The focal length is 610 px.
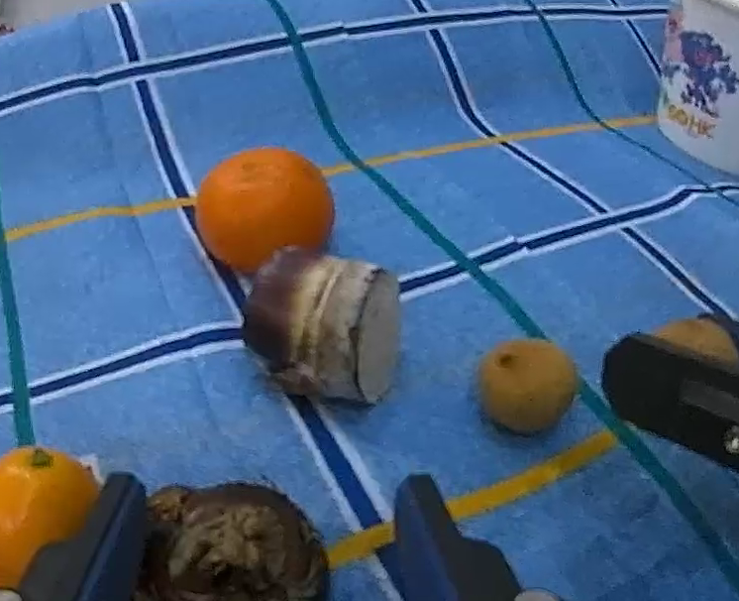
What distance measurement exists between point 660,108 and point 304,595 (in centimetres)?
32.7

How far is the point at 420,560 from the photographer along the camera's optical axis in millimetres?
94

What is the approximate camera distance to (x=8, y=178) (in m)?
0.224

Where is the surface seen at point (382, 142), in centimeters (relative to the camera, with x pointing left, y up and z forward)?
(-0.7, 7.3, 27.6)

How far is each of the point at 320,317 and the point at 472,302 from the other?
0.066m

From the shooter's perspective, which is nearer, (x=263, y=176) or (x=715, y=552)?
(x=715, y=552)

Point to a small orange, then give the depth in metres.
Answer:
[27,513], 0.100 metres

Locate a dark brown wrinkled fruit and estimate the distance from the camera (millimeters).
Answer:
[230, 577], 103 millimeters

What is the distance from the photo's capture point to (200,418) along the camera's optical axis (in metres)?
0.159

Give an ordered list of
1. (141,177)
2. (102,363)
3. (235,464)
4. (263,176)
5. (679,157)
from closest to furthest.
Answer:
(235,464) < (102,363) < (263,176) < (141,177) < (679,157)

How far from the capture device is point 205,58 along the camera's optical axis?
265 millimetres

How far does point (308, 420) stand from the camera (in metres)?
0.160

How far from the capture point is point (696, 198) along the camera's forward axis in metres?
0.248

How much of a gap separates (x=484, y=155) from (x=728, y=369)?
19.2 centimetres

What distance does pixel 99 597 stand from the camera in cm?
7.7

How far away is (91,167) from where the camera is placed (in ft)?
0.779

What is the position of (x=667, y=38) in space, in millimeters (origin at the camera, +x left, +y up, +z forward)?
(-172, 147, 289)

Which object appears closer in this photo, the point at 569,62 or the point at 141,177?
the point at 141,177

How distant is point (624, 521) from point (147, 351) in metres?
0.146
